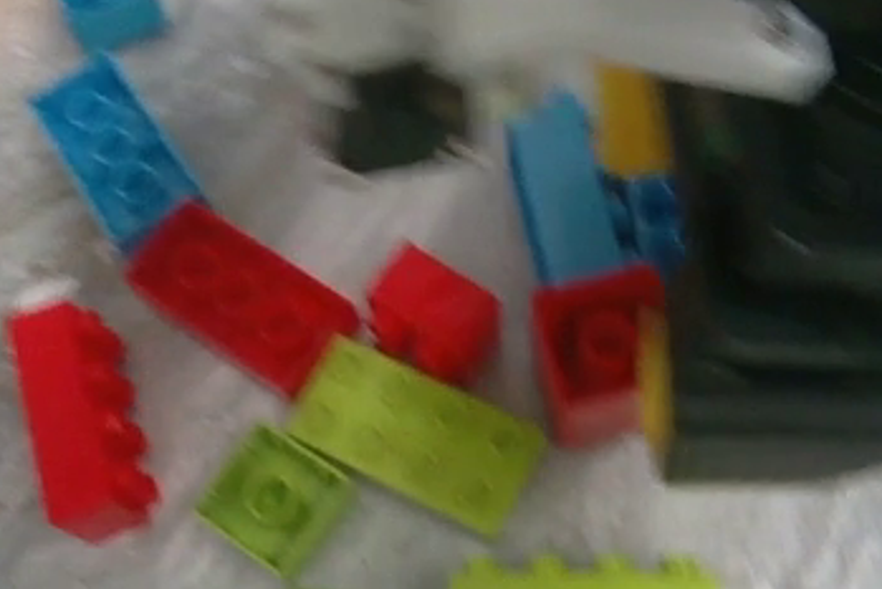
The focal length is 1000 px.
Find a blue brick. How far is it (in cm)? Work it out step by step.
Pixel: (120, 155)
Opposite edges: (76, 178), (158, 124)
Size in pixels = sqrt((158 - 76)^2 + (178 - 124)^2) = 98 px
Actual size: about 3.1 cm
Distance from the camera = focal length * actual size / size in pixels = 1000 * 3.1 / 98 = 31.6 cm
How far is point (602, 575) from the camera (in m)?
0.235
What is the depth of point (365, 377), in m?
0.273
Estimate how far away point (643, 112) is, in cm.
23.1
